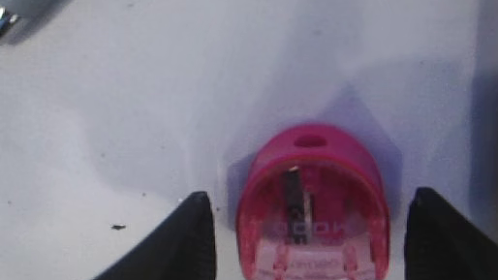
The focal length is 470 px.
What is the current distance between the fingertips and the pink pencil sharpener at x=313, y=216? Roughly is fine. about 0.01 m
